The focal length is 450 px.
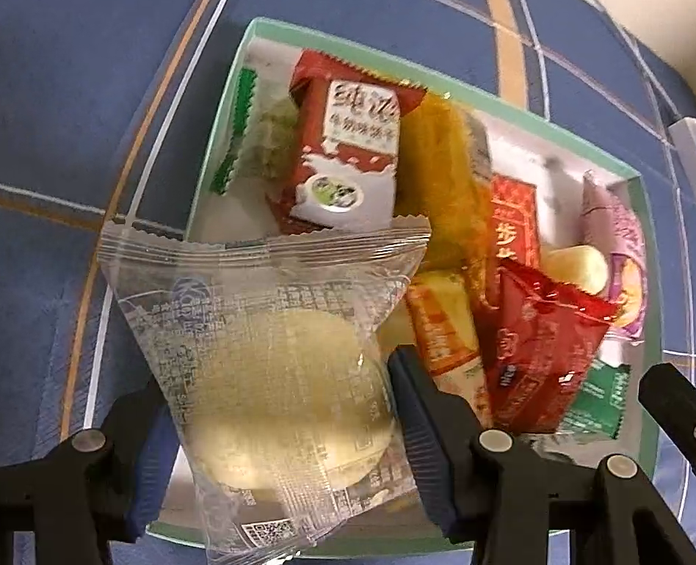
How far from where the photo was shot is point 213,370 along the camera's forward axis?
0.312ft

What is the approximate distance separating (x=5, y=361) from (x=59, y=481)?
123 millimetres

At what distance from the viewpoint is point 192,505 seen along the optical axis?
158mm

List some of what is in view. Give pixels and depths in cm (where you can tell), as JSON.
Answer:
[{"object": "mint-rimmed tray", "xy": [227, 118], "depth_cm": 18.1}, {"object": "clear-wrapped pale bun", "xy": [289, 397]}]

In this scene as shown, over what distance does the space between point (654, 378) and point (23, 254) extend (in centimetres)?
25.8

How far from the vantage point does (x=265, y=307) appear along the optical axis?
10.1 cm

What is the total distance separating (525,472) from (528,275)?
13.6cm

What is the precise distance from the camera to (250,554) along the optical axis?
103mm

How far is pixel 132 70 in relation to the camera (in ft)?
0.621

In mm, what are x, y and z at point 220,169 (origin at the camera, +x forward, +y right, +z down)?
(183, -54, -48)

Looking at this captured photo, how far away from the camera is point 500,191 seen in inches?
9.28

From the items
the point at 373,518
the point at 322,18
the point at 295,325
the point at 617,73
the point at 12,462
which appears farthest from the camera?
the point at 617,73

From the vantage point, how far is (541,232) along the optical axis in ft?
0.847

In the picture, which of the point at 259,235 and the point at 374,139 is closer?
the point at 374,139

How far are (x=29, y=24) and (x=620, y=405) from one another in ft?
1.304

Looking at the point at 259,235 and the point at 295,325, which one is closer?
the point at 295,325

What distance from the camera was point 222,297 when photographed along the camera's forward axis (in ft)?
0.326

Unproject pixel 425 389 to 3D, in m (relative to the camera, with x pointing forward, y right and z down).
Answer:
(0.097, 0.017, 0.024)
